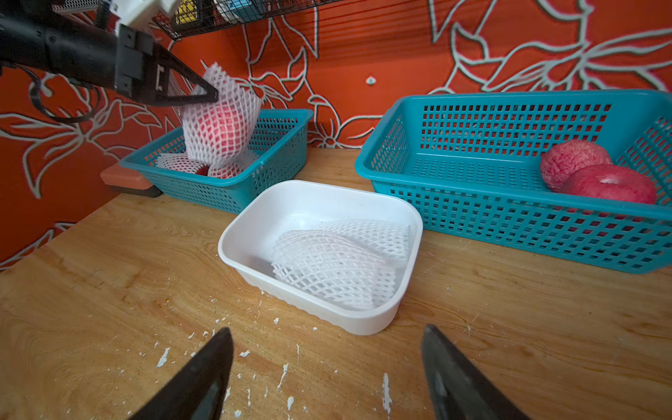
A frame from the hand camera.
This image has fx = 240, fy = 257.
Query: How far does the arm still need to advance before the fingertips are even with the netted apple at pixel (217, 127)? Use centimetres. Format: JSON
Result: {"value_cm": 30.0}
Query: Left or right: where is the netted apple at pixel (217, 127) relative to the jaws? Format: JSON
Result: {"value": "left"}
